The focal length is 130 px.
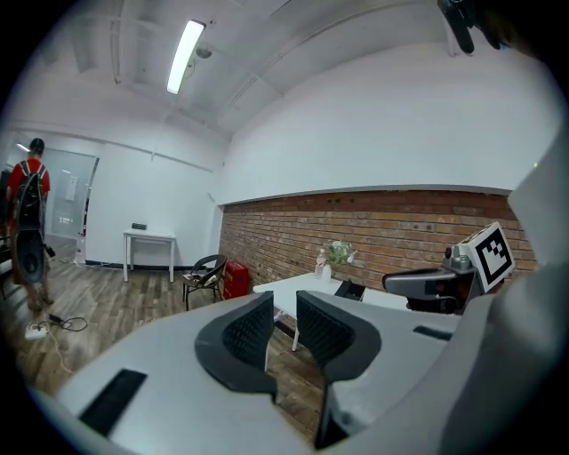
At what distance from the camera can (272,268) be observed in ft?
4.80

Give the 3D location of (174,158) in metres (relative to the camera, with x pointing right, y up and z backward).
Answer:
(-2.117, 1.305, -1.988)

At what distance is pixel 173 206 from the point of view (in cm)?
209.4

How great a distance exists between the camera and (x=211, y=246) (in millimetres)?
2566

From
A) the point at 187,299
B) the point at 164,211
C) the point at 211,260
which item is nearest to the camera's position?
the point at 187,299

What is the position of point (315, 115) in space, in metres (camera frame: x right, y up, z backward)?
(0.310, 1.150, -1.134)

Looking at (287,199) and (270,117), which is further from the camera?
(270,117)

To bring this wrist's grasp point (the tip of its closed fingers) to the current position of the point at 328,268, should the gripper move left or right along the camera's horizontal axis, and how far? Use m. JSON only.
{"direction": "right", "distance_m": 0.294}

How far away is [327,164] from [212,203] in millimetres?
2506

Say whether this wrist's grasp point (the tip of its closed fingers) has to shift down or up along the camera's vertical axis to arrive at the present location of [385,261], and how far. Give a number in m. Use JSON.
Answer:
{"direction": "down", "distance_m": 0.182}

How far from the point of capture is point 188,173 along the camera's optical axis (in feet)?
7.33

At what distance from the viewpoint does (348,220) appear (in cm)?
97.2

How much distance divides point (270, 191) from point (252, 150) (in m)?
1.00

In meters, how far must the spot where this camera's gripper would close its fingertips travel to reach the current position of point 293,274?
1.22

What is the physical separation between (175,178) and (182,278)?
195.1cm

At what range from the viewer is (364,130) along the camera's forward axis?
2.606 feet

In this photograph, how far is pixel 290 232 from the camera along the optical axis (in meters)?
1.36

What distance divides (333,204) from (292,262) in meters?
0.66

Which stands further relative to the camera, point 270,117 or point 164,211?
point 164,211

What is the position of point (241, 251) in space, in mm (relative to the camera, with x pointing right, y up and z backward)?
(-666, -378, -1978)

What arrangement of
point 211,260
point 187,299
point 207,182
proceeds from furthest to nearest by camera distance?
point 207,182
point 211,260
point 187,299

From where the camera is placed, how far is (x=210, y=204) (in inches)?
102.72

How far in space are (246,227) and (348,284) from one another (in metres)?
1.63

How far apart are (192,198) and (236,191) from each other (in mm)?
1122

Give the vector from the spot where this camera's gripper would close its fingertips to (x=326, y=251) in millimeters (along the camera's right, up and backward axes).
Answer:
(291, -130, -821)

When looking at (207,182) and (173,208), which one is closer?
(173,208)

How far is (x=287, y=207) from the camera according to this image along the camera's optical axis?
143.3cm
